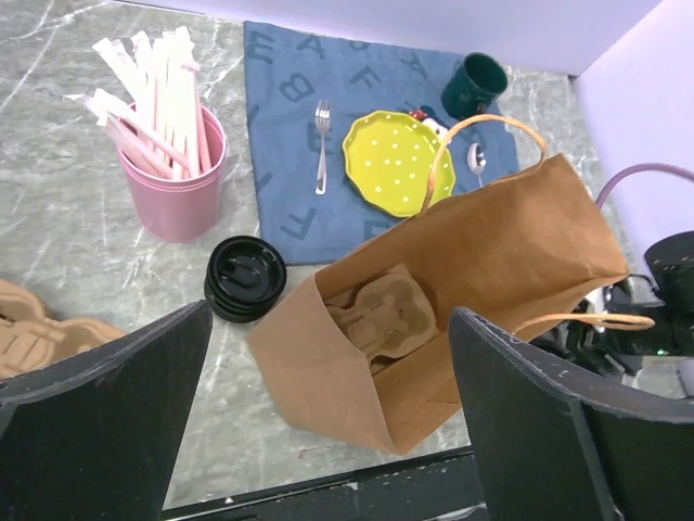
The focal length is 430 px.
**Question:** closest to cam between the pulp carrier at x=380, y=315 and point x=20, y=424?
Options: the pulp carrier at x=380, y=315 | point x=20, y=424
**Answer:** point x=20, y=424

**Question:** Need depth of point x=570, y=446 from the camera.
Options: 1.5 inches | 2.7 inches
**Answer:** 2.7 inches

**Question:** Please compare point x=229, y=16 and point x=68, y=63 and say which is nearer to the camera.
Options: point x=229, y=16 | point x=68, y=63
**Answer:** point x=68, y=63

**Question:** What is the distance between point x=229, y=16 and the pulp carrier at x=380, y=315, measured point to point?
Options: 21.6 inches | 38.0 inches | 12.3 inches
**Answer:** 21.6 inches

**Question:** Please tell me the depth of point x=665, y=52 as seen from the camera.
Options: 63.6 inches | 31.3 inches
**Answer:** 31.3 inches

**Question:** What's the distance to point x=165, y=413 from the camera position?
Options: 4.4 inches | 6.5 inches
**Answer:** 4.4 inches

